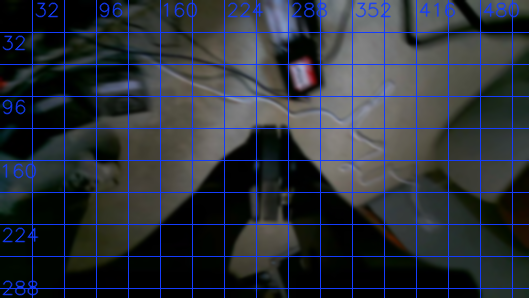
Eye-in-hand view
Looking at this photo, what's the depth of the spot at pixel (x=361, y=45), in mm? 649
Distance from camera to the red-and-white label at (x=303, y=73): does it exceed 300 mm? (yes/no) yes
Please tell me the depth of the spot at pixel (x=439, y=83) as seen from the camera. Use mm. 817
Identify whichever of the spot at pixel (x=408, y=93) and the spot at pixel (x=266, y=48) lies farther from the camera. spot at pixel (x=408, y=93)
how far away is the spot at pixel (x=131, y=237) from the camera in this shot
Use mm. 877
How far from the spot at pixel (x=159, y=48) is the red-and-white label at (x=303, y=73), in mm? 343
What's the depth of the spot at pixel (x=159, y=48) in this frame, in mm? 500
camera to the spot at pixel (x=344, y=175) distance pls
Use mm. 1026
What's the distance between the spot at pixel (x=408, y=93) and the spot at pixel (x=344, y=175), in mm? 415
